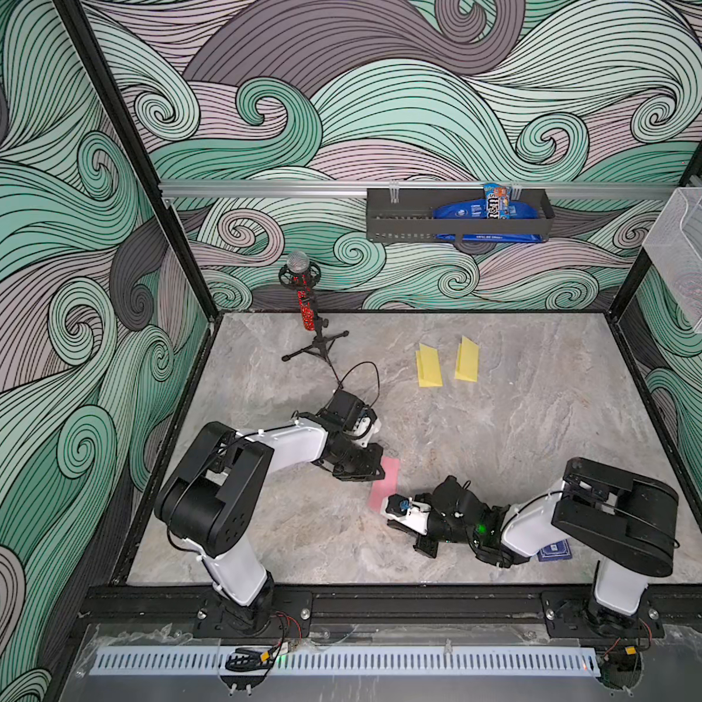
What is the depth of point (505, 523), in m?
0.664
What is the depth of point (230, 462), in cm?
52.8
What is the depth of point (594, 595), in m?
0.635
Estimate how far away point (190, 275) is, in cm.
115.0
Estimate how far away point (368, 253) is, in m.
1.142
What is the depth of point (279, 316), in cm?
124.1
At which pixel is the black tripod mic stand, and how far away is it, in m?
(305, 275), 0.979 m
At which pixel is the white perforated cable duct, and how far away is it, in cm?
(109, 661), 70.5 cm
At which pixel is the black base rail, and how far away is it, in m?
(95, 611), 0.760 m
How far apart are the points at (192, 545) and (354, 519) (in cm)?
40.5
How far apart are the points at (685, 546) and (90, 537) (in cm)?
112.5
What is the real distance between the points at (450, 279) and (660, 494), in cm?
81.9
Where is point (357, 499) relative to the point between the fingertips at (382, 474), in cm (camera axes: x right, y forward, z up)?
-5.3, -3.1, -4.3
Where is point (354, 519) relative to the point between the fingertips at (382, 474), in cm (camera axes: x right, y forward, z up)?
-5.5, -5.4, -7.3
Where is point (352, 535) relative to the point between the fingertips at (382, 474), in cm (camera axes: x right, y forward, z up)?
-5.8, -7.1, -9.9
